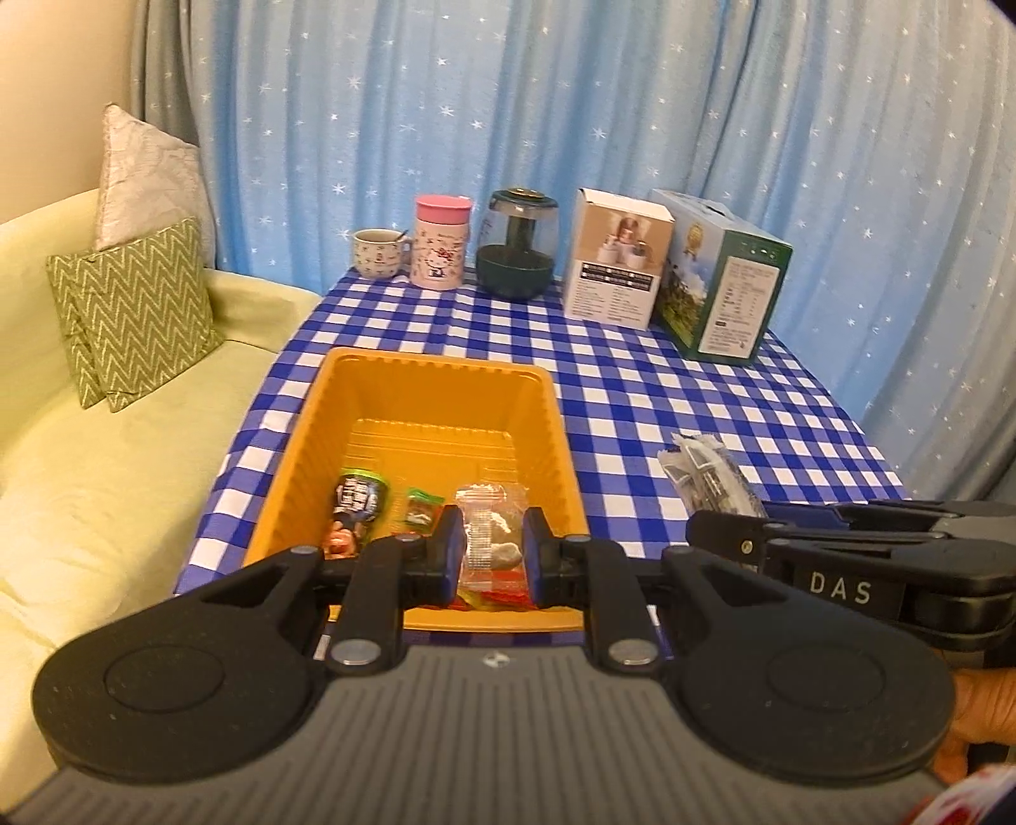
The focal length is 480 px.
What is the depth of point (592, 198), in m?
0.637
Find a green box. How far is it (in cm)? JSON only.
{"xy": [721, 280], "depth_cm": 58.8}
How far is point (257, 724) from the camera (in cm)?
4.2
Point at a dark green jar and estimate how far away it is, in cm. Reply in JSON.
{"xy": [518, 245], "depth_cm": 72.2}
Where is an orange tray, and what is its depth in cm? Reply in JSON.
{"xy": [356, 413], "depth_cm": 45.6}
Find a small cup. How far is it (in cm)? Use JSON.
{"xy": [380, 252], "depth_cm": 71.5}
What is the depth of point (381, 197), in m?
1.019
